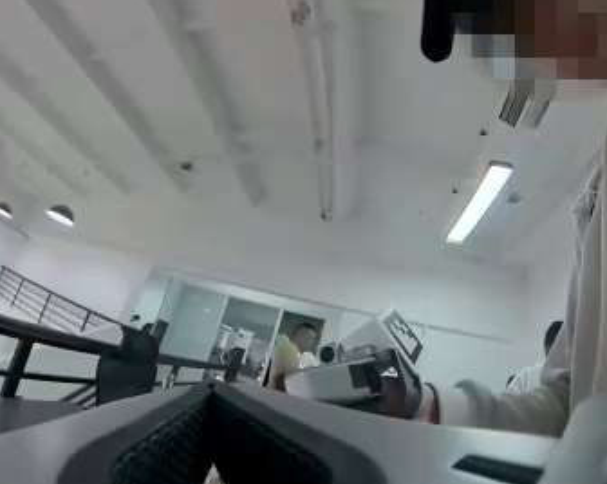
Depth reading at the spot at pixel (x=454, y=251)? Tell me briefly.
About 3.62 metres from the camera.
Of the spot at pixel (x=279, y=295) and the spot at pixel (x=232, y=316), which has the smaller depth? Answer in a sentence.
It's the spot at pixel (x=279, y=295).
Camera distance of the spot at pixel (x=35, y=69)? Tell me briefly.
2.06 metres or so.
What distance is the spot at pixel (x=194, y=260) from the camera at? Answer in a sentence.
It's 4.07 metres away.
